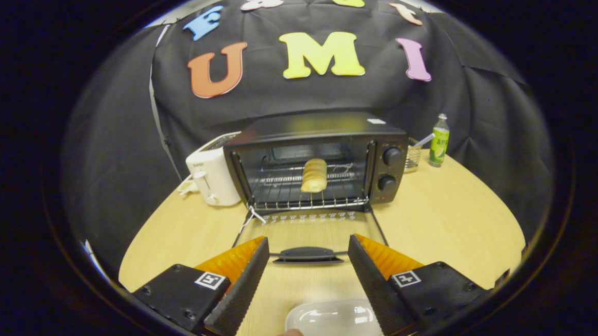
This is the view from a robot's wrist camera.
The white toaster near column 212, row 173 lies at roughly 33.0 cm from the camera.
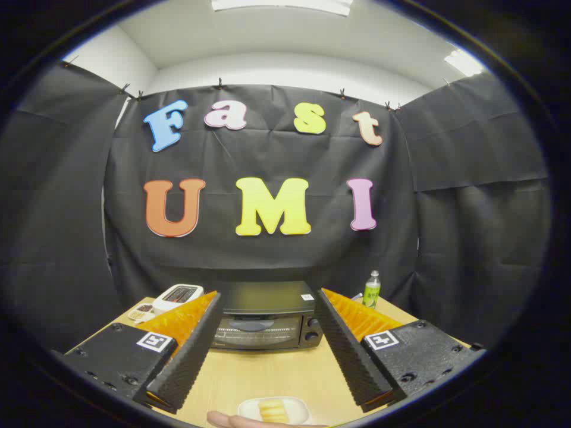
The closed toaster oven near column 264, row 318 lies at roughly 43.6 cm from the camera.
